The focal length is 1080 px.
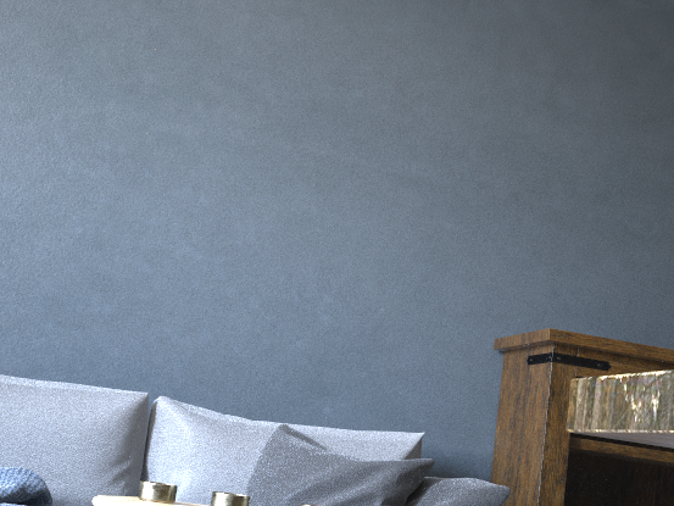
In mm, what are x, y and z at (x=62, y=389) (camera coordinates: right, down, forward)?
(-812, 404, 3192)

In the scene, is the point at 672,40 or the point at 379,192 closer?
the point at 379,192

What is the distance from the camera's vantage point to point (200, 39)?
377cm

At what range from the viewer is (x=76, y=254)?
11.7 feet

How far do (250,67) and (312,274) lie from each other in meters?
0.76

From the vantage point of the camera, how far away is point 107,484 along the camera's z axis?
3.12 metres

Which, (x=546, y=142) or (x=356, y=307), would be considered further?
(x=546, y=142)

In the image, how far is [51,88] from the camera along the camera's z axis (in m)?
3.62

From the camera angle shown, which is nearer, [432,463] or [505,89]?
[432,463]

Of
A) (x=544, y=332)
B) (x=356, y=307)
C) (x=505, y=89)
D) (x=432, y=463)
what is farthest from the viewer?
(x=505, y=89)

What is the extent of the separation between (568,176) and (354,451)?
4.63 feet

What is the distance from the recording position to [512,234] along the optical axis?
13.0 feet

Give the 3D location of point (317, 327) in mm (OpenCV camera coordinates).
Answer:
(-67, 256, 3720)

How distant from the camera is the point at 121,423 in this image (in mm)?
3175

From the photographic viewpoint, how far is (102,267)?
357cm

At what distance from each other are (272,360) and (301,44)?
113 cm

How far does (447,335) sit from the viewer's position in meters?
3.83

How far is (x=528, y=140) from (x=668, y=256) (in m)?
0.70

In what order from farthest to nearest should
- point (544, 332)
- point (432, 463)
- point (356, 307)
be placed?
point (356, 307)
point (544, 332)
point (432, 463)

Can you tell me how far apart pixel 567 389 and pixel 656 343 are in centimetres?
74

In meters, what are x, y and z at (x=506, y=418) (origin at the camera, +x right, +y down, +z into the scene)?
(0.58, 0.57, 3.73)

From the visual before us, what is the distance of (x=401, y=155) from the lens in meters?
3.89

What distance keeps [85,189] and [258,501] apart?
4.05 feet
